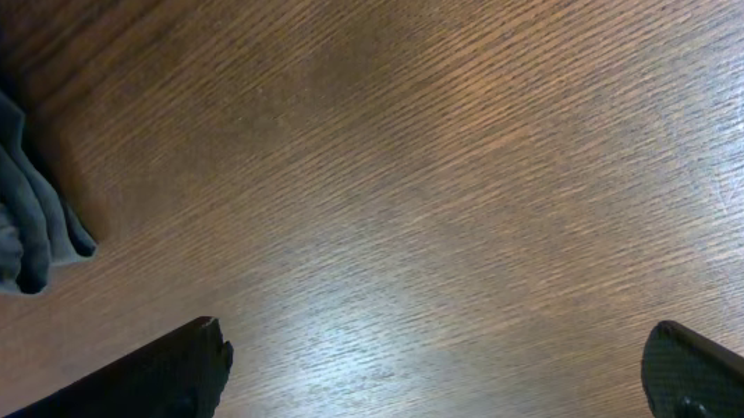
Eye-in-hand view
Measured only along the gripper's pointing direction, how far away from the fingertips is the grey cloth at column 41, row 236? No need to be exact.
12 centimetres from the fingertips.
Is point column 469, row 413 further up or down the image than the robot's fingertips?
In the image, point column 469, row 413 appears further down.
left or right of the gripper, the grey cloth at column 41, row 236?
That's left.
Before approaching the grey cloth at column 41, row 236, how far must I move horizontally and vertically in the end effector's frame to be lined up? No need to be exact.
You'd move 20 centimetres to the left and 5 centimetres down.
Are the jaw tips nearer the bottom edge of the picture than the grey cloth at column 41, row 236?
Yes.
